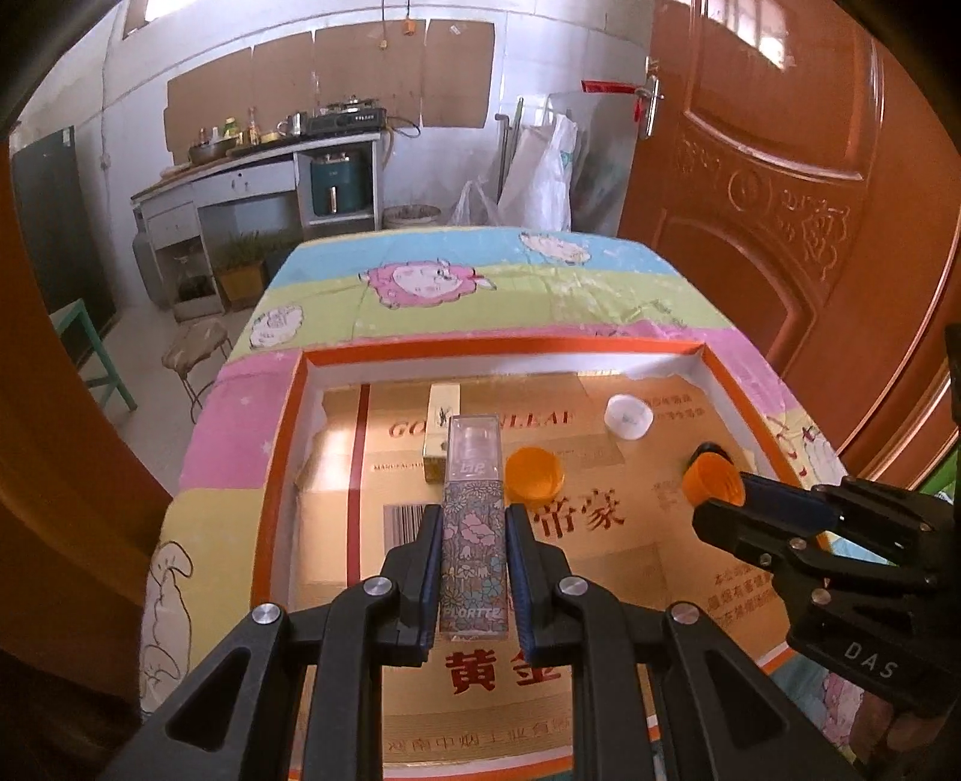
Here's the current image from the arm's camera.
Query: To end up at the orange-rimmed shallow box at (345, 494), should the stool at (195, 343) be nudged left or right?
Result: right
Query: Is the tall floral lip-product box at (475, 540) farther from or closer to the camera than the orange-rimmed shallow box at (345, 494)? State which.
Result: closer
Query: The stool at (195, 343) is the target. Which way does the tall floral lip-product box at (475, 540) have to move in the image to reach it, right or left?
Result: left
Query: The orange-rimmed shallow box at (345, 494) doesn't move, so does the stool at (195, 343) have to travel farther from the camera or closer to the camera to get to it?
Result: closer
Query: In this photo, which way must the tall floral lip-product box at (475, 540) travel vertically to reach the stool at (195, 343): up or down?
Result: up
